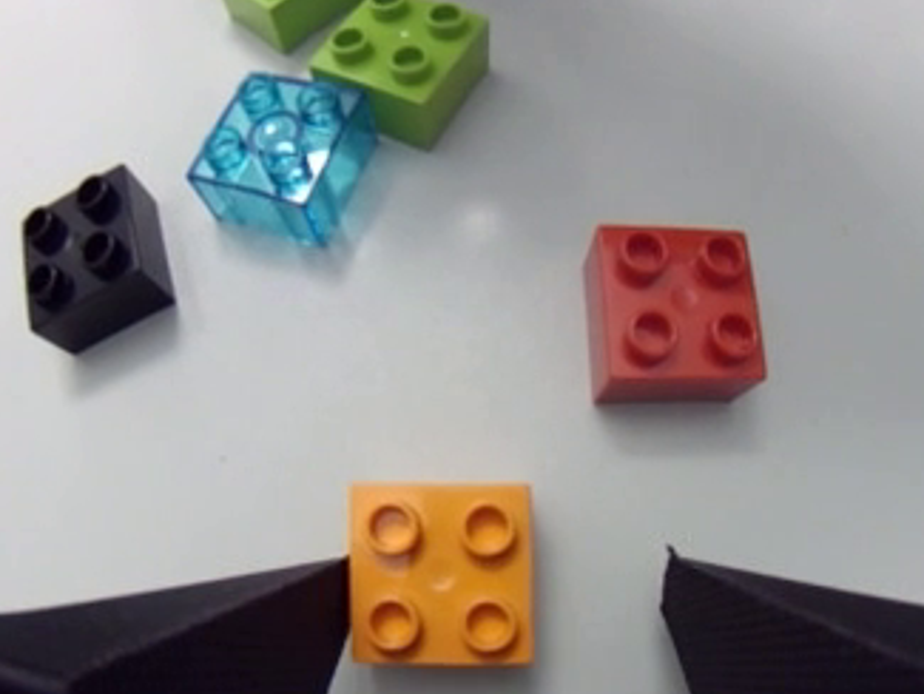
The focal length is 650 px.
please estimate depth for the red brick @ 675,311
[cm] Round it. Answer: ~12 centimeters
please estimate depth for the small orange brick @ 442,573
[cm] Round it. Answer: ~11 centimeters
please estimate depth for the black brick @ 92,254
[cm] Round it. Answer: ~12 centimeters
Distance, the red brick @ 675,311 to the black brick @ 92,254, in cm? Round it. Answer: ~12 centimeters
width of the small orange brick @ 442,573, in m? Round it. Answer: ~0.03 meters
